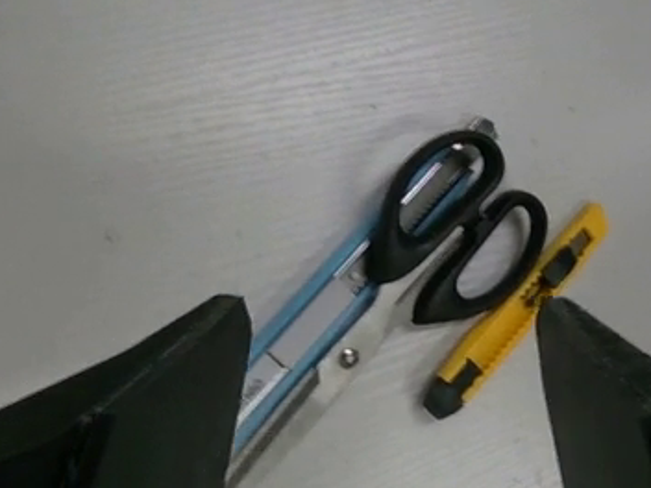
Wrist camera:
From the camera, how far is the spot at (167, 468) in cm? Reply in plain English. 10.7 centimetres from the camera.
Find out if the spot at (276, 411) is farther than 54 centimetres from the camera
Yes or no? No
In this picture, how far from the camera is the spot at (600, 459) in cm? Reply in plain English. 9.7 centimetres from the camera.
